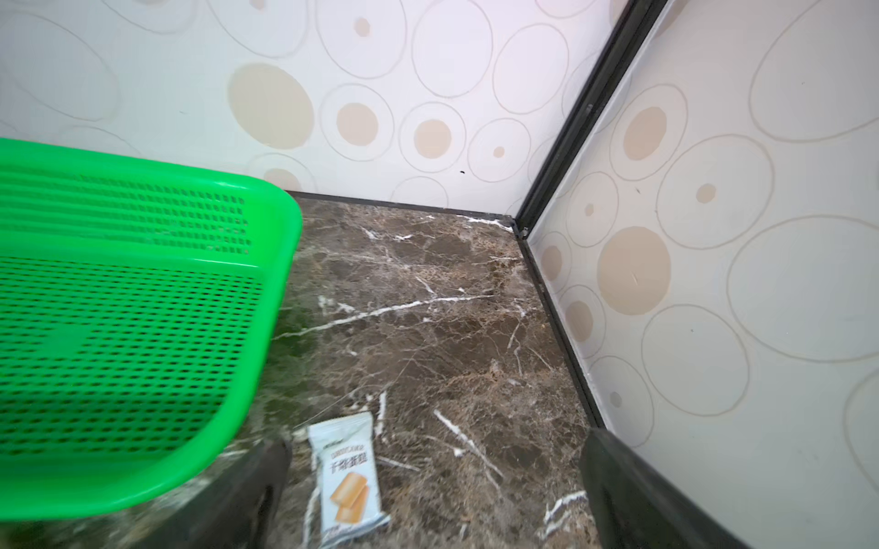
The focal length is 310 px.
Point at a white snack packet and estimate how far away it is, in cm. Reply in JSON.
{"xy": [340, 439], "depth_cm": 26.9}
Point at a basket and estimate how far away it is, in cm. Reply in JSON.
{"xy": [148, 252], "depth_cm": 33.5}
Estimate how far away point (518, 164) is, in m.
0.53
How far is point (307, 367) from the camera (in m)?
0.31
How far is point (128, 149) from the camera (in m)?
0.42
